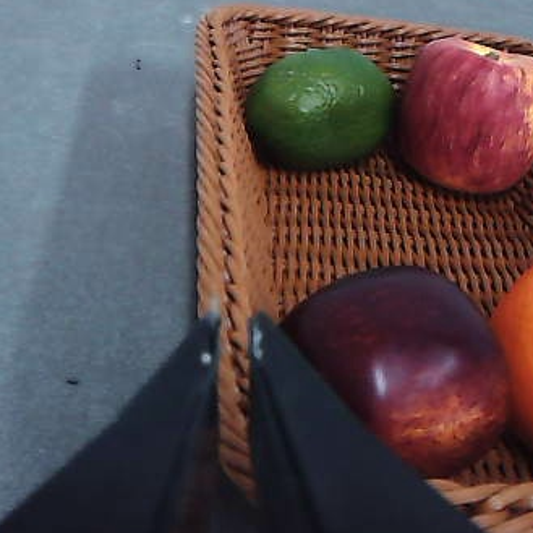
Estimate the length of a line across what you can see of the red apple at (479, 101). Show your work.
Physical size ≈ 6.8 cm
Edges: (457, 188), (493, 48)
Size in pixels = sqrt((493 - 457)^2 + (188 - 48)^2) = 145 px
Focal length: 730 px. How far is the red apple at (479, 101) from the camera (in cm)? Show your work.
Depth = focal length * physical size / size in pixels = 730 * 6.8 / 145 = 34.2 cm
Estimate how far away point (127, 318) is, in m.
0.28
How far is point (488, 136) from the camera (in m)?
0.33
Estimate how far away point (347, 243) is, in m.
0.32
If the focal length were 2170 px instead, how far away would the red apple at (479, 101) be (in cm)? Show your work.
Depth = focal length * physical size / size in pixels = 2170 * 6.8 / 145 = 101.8 cm
